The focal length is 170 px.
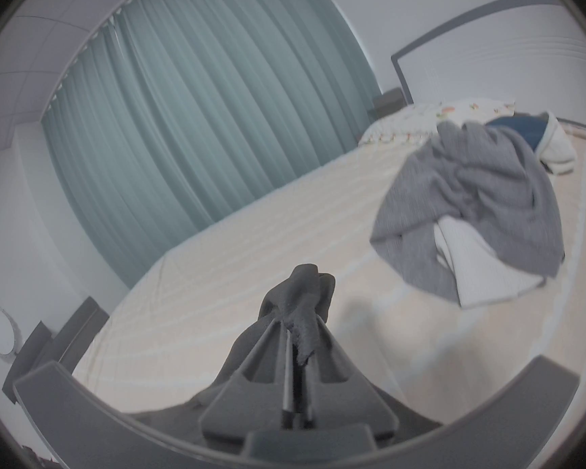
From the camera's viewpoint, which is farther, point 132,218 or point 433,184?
point 132,218

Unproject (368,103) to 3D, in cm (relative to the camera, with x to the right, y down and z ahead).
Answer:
(61.3, -104.3, 112.5)

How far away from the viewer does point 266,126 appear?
1.104 meters

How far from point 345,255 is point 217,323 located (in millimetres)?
251

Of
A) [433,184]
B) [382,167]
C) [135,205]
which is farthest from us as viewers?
[135,205]

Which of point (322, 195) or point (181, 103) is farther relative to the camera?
point (181, 103)

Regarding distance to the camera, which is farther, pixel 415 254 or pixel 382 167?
pixel 382 167

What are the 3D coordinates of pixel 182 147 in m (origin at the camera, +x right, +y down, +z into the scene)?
(-0.848, -0.652, 1.107)

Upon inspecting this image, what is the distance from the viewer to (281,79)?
958 millimetres

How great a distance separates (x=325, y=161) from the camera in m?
1.252

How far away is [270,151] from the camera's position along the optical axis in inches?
46.81

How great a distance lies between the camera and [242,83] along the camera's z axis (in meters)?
0.948

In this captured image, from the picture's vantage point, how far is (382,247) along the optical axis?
22.5 cm

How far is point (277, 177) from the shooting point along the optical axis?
1278 millimetres

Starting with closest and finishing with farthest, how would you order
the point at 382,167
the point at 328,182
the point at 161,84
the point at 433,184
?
the point at 433,184, the point at 382,167, the point at 328,182, the point at 161,84

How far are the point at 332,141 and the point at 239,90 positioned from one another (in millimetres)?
772

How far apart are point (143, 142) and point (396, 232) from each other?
174.6 centimetres

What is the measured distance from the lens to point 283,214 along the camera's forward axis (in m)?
0.588

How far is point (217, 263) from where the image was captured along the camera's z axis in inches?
19.98

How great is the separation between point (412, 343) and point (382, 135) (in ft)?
2.951

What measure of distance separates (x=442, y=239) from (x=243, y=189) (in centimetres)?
131.4

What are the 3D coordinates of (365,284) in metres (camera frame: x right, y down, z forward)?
(0.093, 0.066, 0.215)

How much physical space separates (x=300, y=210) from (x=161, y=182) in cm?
133.7
